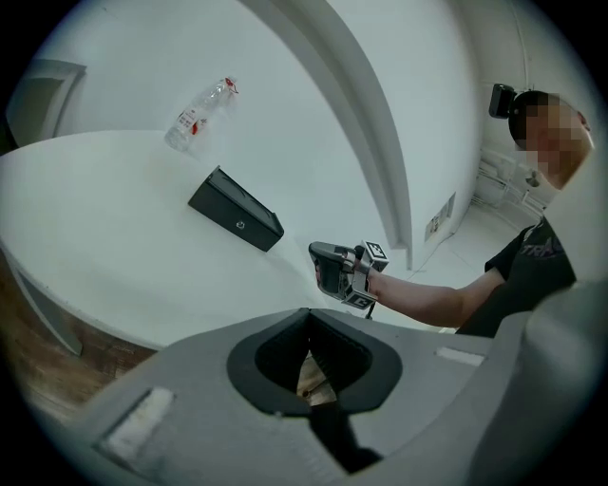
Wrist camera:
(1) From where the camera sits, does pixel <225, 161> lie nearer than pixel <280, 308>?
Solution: No.
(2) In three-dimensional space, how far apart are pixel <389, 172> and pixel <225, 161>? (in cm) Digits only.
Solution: 83.7
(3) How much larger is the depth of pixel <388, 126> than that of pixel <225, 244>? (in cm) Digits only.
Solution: 19.3
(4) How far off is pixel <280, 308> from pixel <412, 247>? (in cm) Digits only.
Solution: 136.4
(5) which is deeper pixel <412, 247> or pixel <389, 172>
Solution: pixel <412, 247>
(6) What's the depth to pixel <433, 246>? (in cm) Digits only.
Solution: 144.8
